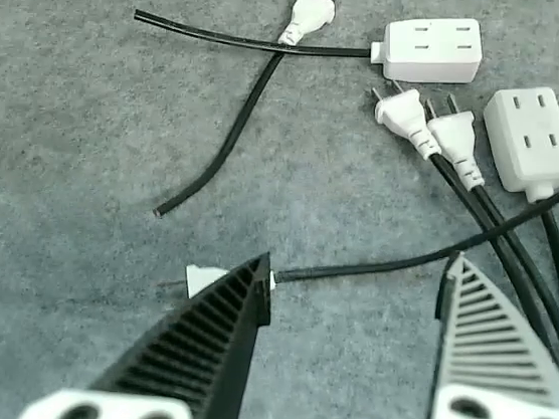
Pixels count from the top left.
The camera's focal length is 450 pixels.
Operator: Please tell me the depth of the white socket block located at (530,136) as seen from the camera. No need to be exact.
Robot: 22 centimeters.
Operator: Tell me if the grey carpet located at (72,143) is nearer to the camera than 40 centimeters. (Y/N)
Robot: Y.
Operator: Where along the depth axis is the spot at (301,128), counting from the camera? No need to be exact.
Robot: 24 centimeters.
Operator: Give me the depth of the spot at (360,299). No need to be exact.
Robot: 21 centimeters.
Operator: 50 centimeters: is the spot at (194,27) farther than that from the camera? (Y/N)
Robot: N.
